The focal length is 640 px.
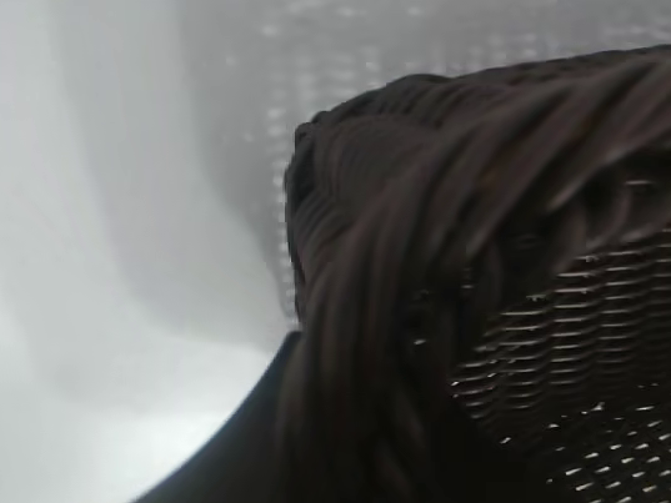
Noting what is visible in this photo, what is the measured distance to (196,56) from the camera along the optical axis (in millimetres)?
163

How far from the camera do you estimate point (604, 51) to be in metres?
0.20

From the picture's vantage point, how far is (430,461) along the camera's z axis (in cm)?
8.0

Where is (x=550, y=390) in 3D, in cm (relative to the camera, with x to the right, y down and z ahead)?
(7.4, 4.8, 22.3)

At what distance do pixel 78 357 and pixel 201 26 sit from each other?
0.10 metres

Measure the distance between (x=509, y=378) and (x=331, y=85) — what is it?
11.3cm

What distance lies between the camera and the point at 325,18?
167mm

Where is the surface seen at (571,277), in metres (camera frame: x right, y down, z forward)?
(0.076, 0.008, 0.207)

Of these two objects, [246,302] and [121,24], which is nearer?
[121,24]

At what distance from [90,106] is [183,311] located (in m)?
0.06

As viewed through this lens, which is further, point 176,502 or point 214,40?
point 214,40

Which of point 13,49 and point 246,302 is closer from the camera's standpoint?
point 13,49

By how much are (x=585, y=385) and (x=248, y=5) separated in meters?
0.17

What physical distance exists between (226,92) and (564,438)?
0.16m

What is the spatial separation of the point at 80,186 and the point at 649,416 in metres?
0.20

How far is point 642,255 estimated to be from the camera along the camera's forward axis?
0.698 ft

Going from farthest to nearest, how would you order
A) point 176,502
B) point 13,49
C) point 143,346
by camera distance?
point 143,346
point 13,49
point 176,502

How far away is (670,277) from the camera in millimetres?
219

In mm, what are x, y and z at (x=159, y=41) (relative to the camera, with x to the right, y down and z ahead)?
(-43, -52, 159)

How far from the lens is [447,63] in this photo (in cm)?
18.2

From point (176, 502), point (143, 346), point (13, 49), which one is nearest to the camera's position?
point (176, 502)

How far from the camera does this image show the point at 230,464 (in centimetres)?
7.6

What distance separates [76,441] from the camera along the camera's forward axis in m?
0.20
